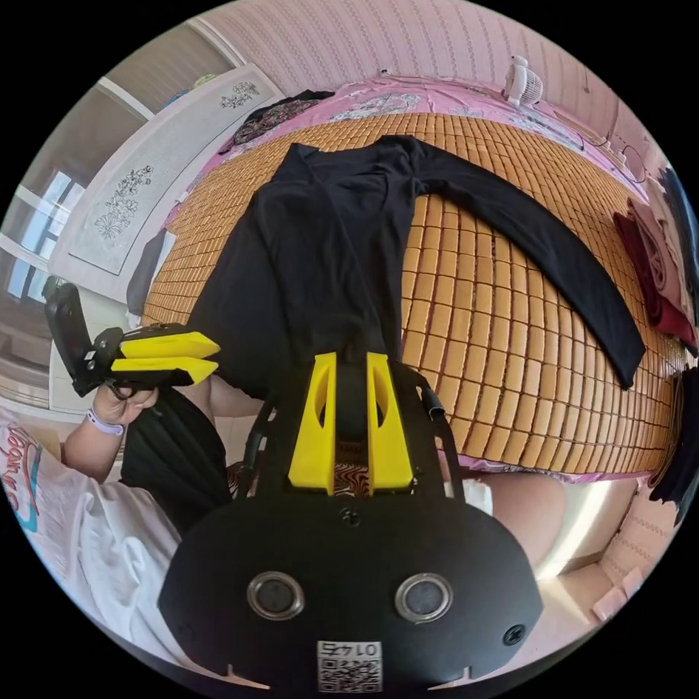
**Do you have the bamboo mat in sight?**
Yes.

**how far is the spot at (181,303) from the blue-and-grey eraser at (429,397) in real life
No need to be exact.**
I don't see a blue-and-grey eraser.

